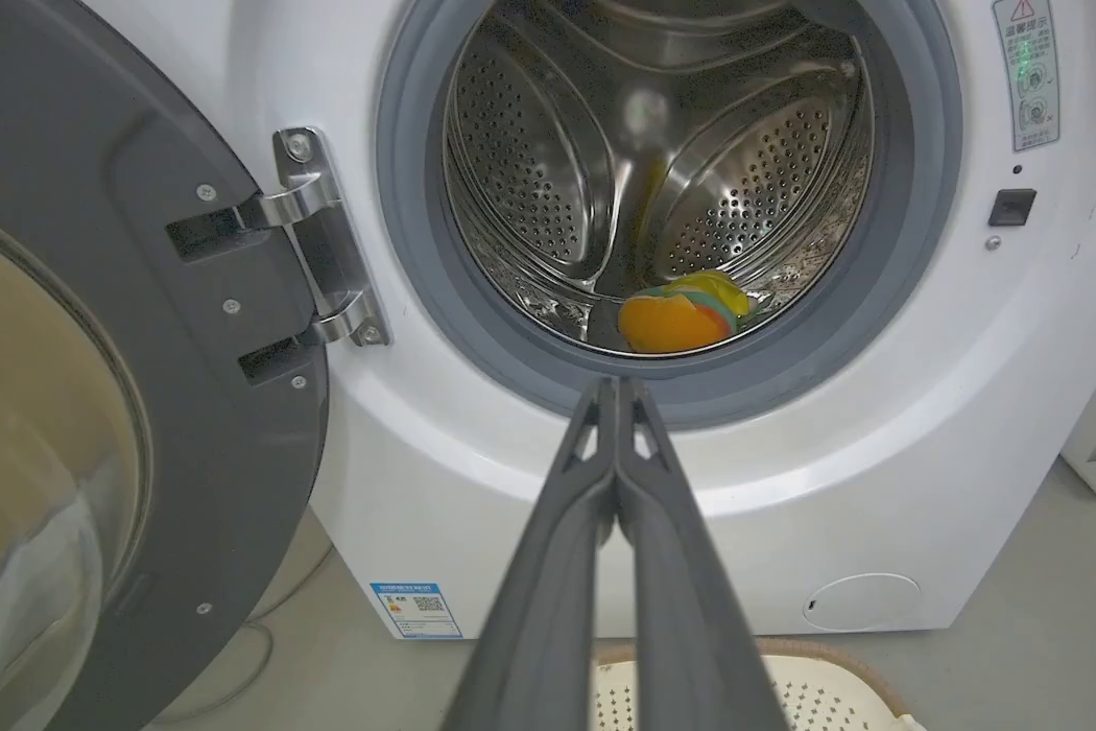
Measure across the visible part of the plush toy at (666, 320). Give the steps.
True span ≈ 15.8 cm
Opposite edges: (624, 336), (743, 293)
Apparent span = sqrt((743 - 624)^2 + (336 - 293)^2) = 127 px
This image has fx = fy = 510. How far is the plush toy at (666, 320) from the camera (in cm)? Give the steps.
Depth = focal length * true span / apparent span = 510 * 15.8 / 127 = 63.4 cm
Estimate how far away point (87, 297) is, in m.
0.218
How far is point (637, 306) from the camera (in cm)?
59.9
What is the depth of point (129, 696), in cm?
28.9
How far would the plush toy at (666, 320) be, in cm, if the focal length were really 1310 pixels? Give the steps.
Depth = focal length * true span / apparent span = 1310 * 15.8 / 127 = 163.0 cm
